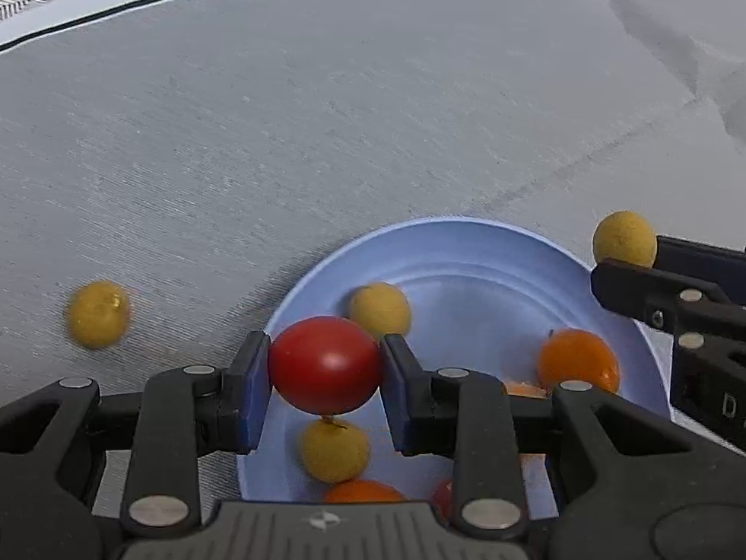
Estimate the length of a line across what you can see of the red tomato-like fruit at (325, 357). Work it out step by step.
Actual size ≈ 2.6 cm
Opposite edges: (325, 316), (325, 415)
Apparent size = 415 - 316 = 99 px
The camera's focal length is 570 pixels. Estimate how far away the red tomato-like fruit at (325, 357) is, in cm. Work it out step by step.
Distance from the camera = focal length × actual size / apparent size = 570 × 2.6 / 99 = 15.0 cm
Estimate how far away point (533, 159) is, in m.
0.321
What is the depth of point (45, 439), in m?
0.072
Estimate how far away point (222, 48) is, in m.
0.319
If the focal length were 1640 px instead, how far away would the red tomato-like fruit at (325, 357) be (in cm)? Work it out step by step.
Distance from the camera = focal length × actual size / apparent size = 1640 × 2.6 / 99 = 43.1 cm
